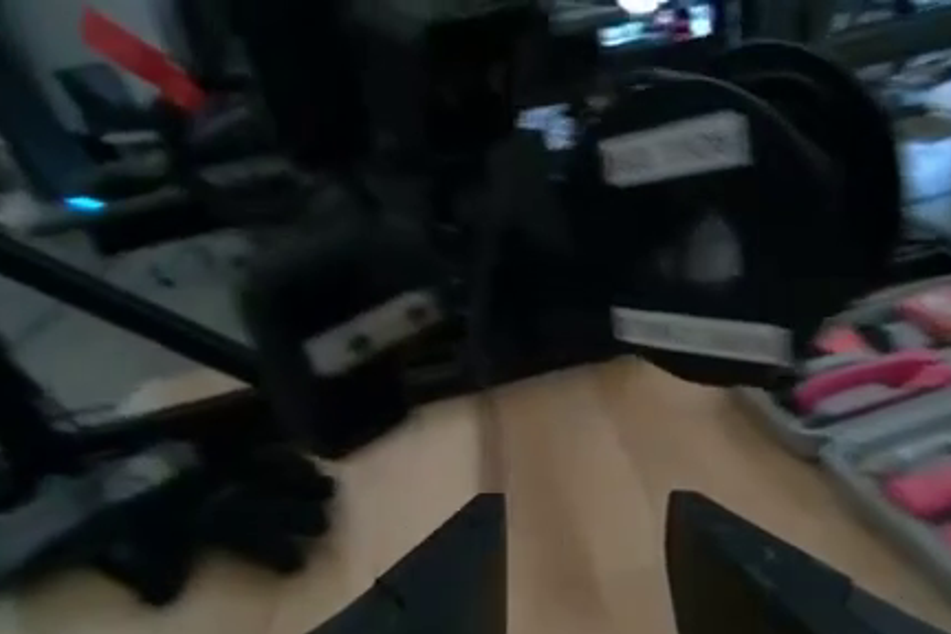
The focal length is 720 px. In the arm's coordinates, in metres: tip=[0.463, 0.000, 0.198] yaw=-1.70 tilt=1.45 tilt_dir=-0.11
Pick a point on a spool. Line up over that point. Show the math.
Spool: pixel (734, 210)
Going straight down, the gripper lands: below the picture
Gap right in the picture ≈ 0.039 m
Gap up in the picture ≈ 0.058 m
Picture right, in the arm's axes = (cos(yaw), sin(yaw)) = (cos(-1.70), sin(-1.70)) = (-0.129, -0.992)
Picture up, in the arm's axes = (-sin(yaw), cos(yaw)) = (0.992, -0.129)
Move = gap right × picture right + gap up × picture up = 0.039 × (-0.129, -0.992) + 0.058 × (0.992, -0.129) = (0.053, -0.046) m
New position = tip + move = (0.463, 0.000) + (0.053, -0.046) = (0.516, -0.046) m
Distance to move = √(0.053² + (-0.046)²) = 0.070 m
Lined up to begin with (within 0.02 m)? 0.070 ≥ 0.02, so no
